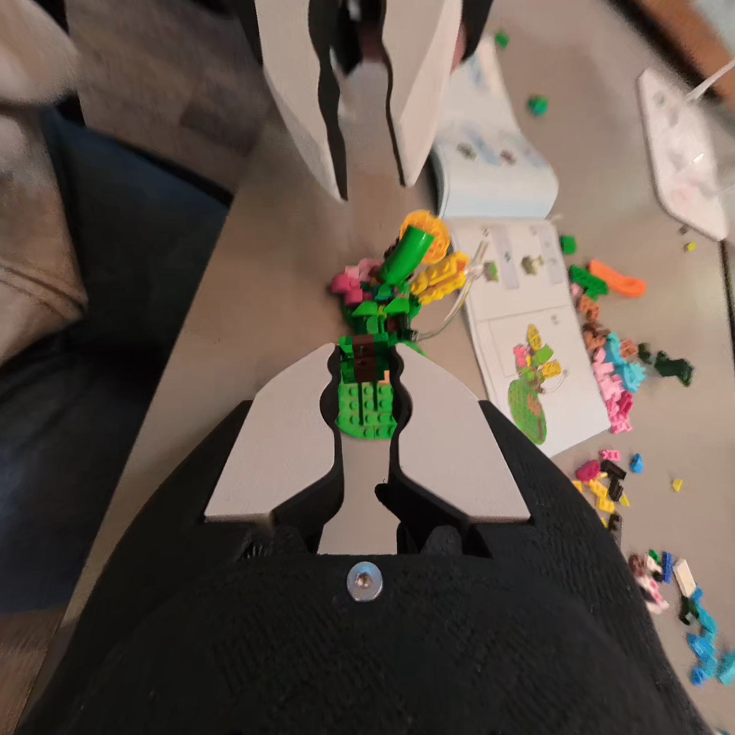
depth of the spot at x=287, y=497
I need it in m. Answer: Approx. 0.066 metres.
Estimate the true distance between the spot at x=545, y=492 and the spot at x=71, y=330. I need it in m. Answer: Approx. 0.360 metres.
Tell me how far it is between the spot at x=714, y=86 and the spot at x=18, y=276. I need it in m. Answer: Approx. 0.916 metres.
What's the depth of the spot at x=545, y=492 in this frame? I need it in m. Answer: Approx. 0.068 metres.
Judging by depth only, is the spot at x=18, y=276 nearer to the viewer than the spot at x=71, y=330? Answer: Yep.
